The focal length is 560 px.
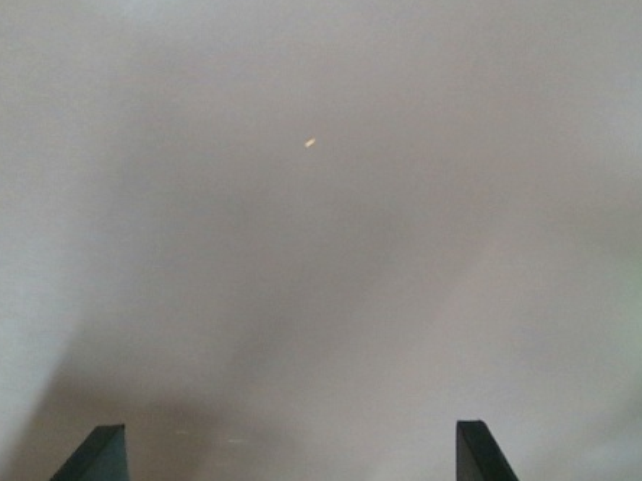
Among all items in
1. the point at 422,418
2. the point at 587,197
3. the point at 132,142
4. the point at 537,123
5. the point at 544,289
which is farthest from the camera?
the point at 422,418

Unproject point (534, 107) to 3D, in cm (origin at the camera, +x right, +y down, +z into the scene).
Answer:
(19.1, -11.9, 49.4)

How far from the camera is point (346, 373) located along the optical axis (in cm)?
57.5

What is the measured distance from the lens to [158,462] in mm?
573

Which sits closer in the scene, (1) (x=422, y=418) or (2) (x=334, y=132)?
(2) (x=334, y=132)

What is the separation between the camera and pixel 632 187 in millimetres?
550

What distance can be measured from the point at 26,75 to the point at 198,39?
12.7 centimetres

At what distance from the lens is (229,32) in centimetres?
41.9

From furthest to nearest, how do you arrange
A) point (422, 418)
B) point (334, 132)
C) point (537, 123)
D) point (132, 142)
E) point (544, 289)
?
point (422, 418) > point (544, 289) > point (537, 123) > point (334, 132) > point (132, 142)

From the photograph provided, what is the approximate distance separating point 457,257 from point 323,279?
0.13 metres

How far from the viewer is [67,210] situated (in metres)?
0.45

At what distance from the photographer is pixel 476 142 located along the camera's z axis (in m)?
0.50

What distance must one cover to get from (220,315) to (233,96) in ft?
0.66

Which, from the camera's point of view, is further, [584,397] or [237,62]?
[584,397]

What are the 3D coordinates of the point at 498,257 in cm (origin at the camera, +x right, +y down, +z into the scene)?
(17.6, 1.7, 55.3)

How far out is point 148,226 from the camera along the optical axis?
469mm

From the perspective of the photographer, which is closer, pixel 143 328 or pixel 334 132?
pixel 334 132

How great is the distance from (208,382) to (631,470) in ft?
1.90

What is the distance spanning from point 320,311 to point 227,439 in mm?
172

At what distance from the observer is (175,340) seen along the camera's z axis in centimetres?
51.9

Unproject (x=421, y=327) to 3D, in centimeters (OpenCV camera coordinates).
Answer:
(10.2, 8.8, 56.9)

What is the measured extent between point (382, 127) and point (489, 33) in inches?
4.63

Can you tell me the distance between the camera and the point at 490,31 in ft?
1.50
